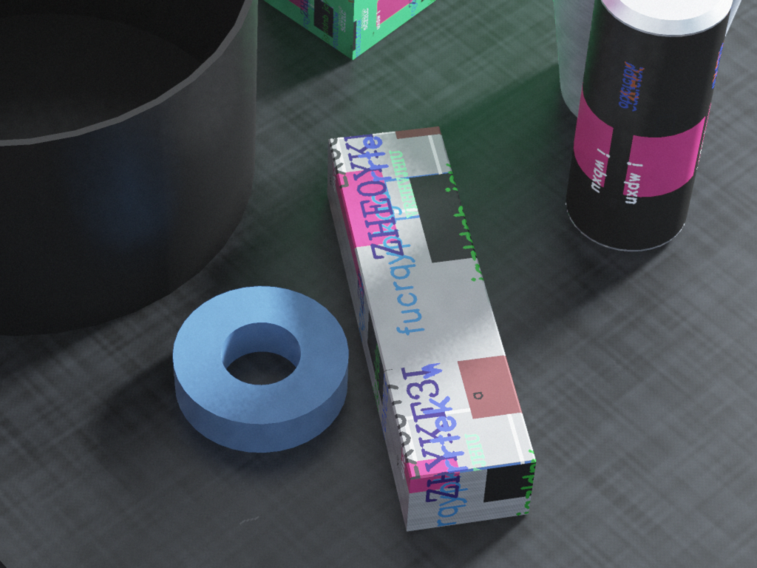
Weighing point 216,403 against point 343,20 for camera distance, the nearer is point 216,403.
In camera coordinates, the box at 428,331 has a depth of 33 inches.
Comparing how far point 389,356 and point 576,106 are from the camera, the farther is point 576,106.
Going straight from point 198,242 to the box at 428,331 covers 4 inches.
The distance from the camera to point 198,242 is 34 inches.
